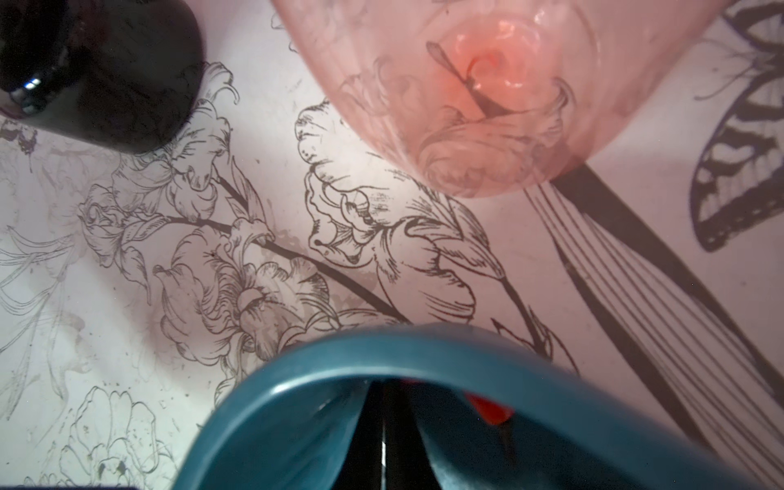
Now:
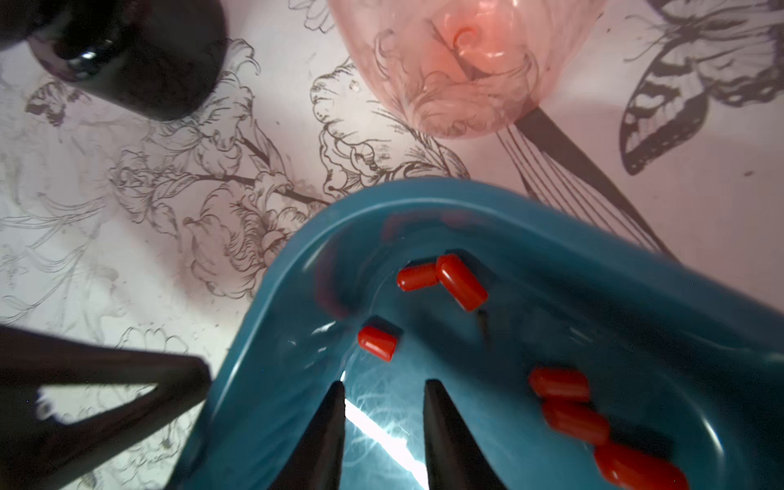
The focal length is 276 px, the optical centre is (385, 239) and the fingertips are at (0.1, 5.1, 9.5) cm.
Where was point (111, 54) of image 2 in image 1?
[61, 84]
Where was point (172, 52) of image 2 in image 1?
[136, 79]
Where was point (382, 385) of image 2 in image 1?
out of view
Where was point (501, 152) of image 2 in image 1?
[528, 211]
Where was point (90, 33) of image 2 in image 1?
[31, 61]
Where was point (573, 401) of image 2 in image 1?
out of view
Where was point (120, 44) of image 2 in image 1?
[70, 72]
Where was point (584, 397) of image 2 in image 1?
out of view
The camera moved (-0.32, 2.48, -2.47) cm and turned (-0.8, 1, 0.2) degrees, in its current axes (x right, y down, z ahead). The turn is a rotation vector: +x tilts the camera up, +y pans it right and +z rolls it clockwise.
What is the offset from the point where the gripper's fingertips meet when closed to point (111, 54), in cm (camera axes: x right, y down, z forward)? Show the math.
Match in image 1: (61, 84)
Lens distortion: small
With the camera's turn undone = (61, 84) rotated by (0.8, -1, -0.2) degrees = (46, 77)
Disparity in x = 46 − 111 = -65 px
Pixels from centre = 46 − 385 = -339 px
Depth = (focal length × move right − pixels from centre × move ahead) ÷ disparity = (276 × (-0.32) − (-339) × (-2.47)) ÷ (-65) = (-88.32 − 837.33) ÷ (-65) = -925.65 ÷ (-65) = 14.2 cm
Right of the camera ≈ -14.2 cm
Down from the camera ≈ -8.9 cm
Offset = (right, down, depth) − fingertips = (-14.2, -8.9, 14.2) − (0.1, 5.1, 9.5) = (-14.3, -14.0, 4.7) cm
Would the fingertips close on that exact spot? no
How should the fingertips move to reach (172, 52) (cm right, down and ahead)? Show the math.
Match in image 1: (136, 79)
Lens distortion: small
With the camera's turn undone = (136, 79) rotated by (0.8, -1, -0.2) degrees = (124, 72)
Disparity in x = 124 − 172 = -48 px
Pixels from centre = 124 − 385 = -261 px
Depth = (focal length × move right − pixels from centre × move ahead) ÷ disparity = (276 × (-0.32) − (-261) × (-2.47)) ÷ (-48) = (-88.32 − 644.67) ÷ (-48) = -732.99 ÷ (-48) = 15.3 cm
Right of the camera ≈ -11.8 cm
Down from the camera ≈ -9.7 cm
Offset = (right, down, depth) − fingertips = (-11.8, -9.7, 15.3) − (0.1, 5.1, 9.5) = (-11.9, -14.8, 5.8) cm
Would the fingertips close on that exact spot? no
